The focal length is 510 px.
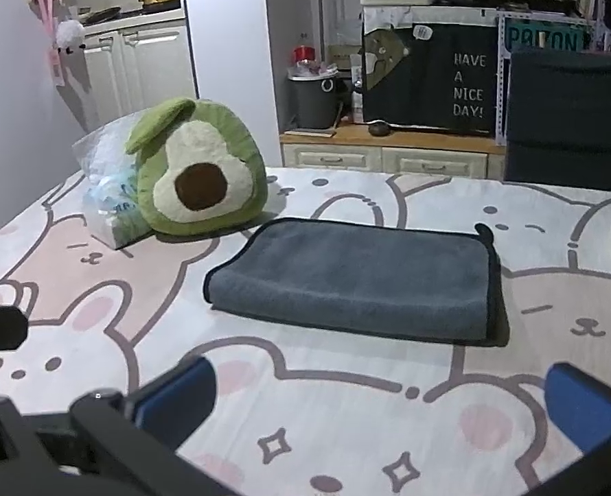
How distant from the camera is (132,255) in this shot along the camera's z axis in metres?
0.665

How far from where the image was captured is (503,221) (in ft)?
2.089

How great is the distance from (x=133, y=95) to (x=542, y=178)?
223.9 cm

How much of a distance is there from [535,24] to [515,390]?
75.48 inches

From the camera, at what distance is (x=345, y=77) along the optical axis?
2.448 meters

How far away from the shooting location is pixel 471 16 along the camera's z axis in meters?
1.935

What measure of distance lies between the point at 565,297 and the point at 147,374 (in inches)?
17.18

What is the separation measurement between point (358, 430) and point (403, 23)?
2069 millimetres

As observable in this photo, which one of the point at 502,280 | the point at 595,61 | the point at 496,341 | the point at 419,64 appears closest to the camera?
the point at 496,341

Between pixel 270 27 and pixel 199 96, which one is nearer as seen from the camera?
pixel 270 27

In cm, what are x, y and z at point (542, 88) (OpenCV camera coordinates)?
(59.3, -41.3, 115.6)

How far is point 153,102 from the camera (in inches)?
104.88

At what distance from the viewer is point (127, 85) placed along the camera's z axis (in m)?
2.655

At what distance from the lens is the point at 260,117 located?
8.089 ft

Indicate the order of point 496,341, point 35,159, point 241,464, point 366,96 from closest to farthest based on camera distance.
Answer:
point 241,464 → point 496,341 → point 35,159 → point 366,96

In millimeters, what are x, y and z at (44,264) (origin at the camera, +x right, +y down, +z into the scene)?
(-382, 23, 674)

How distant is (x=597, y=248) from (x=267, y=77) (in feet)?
6.648

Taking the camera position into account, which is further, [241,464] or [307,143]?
[307,143]

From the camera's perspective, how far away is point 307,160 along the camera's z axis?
2501 millimetres

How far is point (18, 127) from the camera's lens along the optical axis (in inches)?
44.25

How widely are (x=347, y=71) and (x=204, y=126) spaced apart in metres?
1.983

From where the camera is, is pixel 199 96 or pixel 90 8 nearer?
pixel 199 96

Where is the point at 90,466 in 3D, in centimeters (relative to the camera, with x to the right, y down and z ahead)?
(-4.2, 4.0, 8.4)
